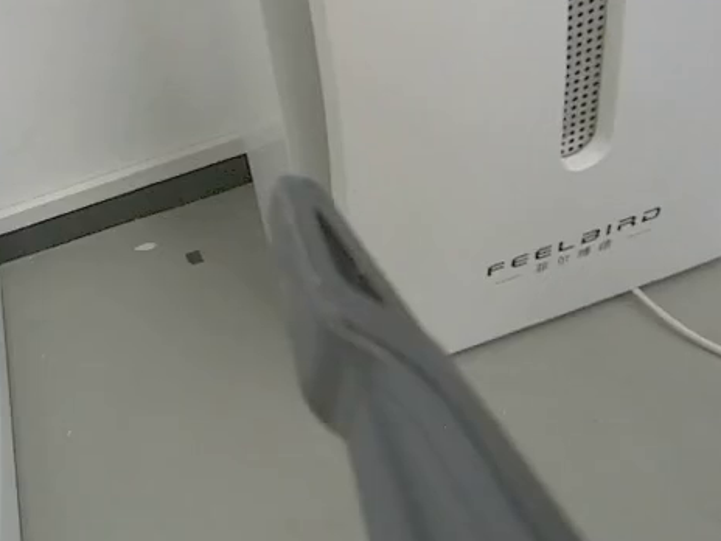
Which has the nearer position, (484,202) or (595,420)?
(484,202)

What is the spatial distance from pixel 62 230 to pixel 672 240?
606mm

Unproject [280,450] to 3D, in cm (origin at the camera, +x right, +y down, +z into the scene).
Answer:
(-6.7, 14.7, 66.8)

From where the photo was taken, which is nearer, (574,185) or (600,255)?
(574,185)

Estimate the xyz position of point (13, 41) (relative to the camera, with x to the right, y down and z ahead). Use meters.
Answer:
(-0.347, -0.234, 0.712)

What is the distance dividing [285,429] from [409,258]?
189mm

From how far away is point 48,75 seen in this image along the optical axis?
0.750 m

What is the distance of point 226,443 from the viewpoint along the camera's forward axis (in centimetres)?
67.3

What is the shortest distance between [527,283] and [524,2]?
255mm

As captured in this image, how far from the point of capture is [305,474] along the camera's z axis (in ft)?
2.134

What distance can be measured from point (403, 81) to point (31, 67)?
1.457 feet

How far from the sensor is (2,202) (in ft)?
2.675

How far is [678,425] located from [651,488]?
6.0cm

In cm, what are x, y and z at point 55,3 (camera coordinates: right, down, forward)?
(-29.9, -27.0, 70.8)

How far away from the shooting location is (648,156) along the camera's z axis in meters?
0.637

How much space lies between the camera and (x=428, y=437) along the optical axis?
8.4cm

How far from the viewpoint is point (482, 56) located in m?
0.510

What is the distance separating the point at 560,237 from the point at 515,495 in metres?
0.593

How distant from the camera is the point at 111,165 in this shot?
0.845 meters

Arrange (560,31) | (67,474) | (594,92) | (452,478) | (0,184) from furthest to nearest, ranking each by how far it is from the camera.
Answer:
(0,184)
(67,474)
(594,92)
(560,31)
(452,478)

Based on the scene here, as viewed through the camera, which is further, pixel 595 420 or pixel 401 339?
pixel 595 420

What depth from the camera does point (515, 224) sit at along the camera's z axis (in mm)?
626

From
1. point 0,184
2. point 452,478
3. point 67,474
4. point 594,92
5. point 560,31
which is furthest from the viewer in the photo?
point 0,184
